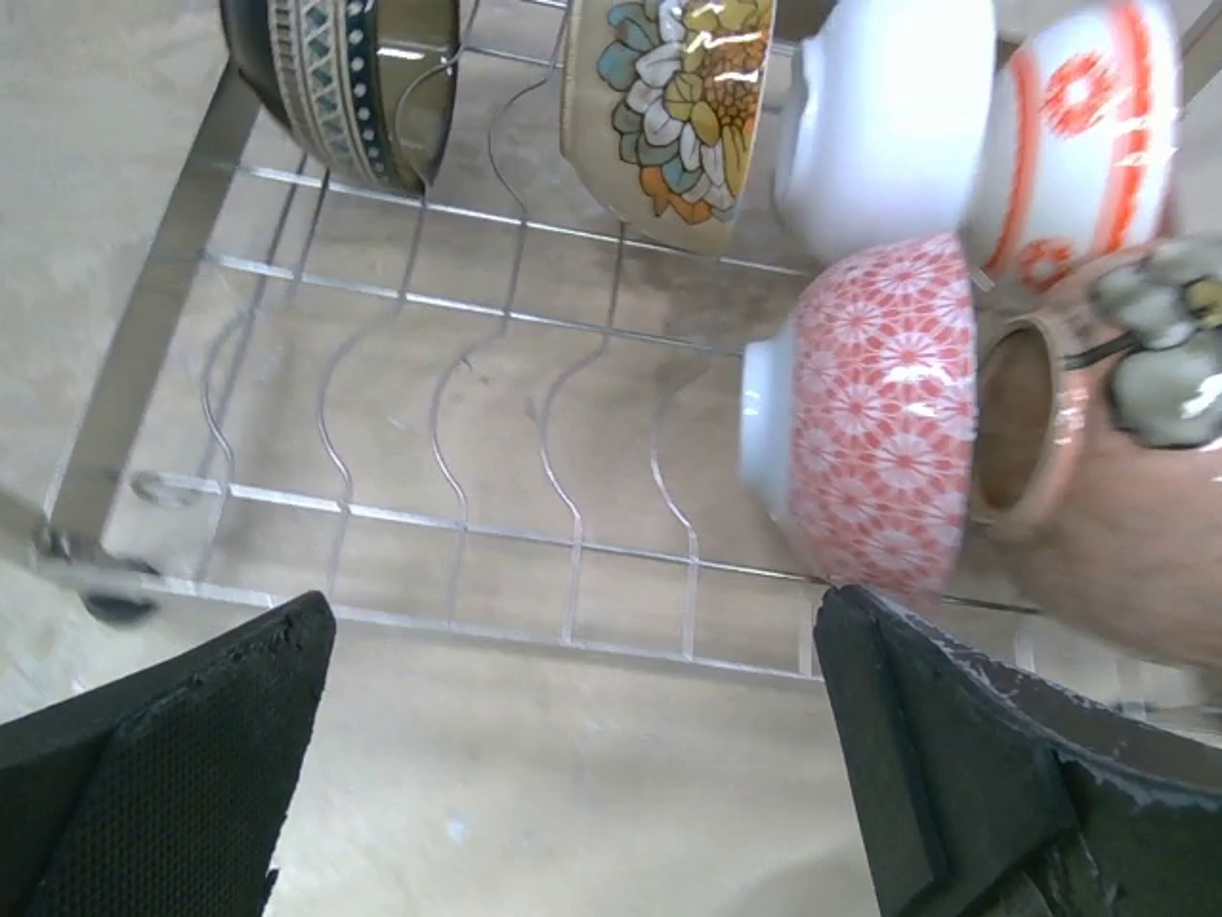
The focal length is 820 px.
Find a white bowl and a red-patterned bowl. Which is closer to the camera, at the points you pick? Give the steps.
White bowl: at (881, 128), depth ≈ 27.2 cm
Red-patterned bowl: at (860, 377), depth ≈ 21.1 cm
Comparison: 21.1 < 27.2
Answer: red-patterned bowl
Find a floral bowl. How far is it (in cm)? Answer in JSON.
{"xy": [663, 56], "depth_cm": 26.0}
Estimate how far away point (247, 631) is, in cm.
12.2
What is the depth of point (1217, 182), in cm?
43.8
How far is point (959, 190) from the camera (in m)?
0.277
